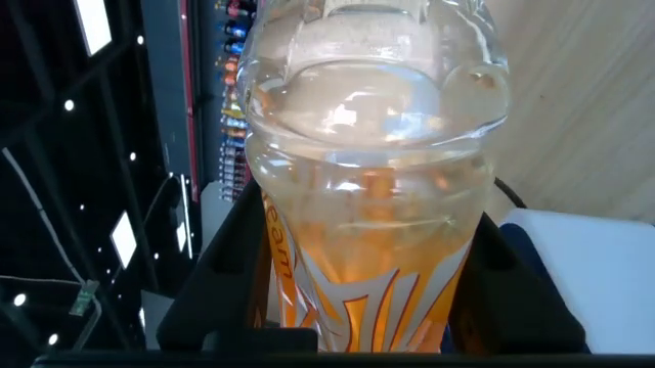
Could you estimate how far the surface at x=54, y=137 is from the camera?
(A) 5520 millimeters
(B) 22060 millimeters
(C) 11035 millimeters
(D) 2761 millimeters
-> D
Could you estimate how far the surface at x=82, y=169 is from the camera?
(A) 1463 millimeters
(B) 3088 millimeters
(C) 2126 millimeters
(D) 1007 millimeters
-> B
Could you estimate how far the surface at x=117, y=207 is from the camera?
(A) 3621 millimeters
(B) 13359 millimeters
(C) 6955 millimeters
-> A
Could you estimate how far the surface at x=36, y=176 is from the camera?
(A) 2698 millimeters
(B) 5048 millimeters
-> A
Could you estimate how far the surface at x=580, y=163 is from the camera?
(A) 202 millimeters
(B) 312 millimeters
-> A
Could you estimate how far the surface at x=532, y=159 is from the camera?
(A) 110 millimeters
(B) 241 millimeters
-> B
